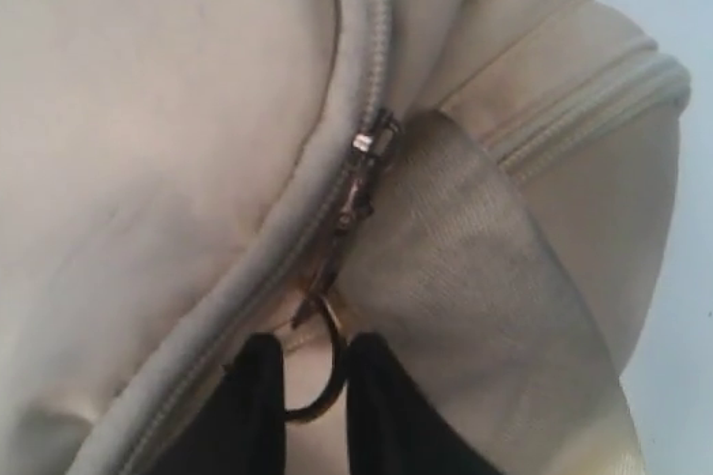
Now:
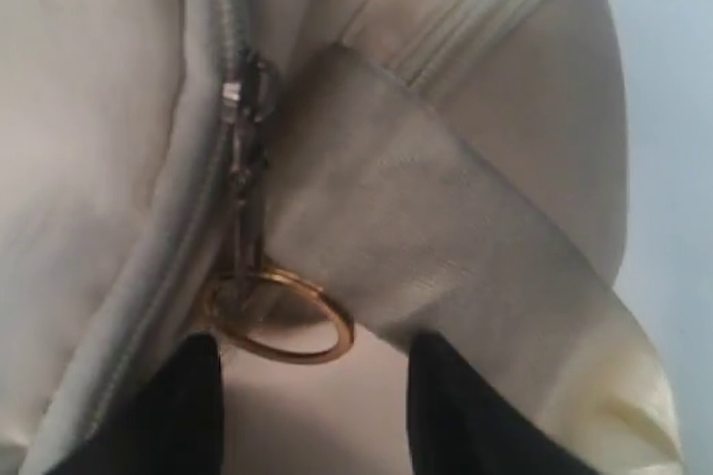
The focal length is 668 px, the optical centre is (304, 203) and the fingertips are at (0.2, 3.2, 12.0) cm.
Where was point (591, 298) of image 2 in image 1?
[603, 393]
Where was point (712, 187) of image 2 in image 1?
[708, 311]
